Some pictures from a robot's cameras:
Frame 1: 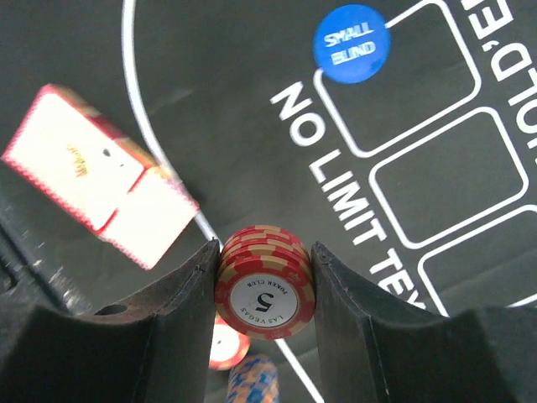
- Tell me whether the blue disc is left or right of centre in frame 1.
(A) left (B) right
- (B)
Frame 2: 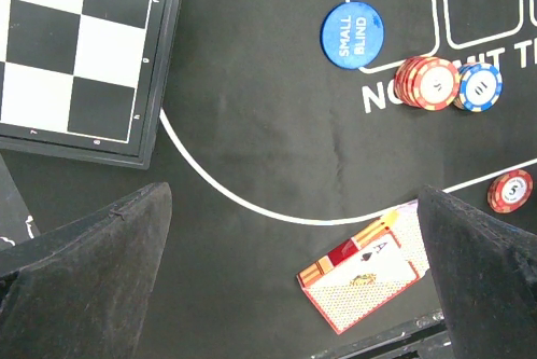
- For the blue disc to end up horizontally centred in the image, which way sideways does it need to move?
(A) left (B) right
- (A)
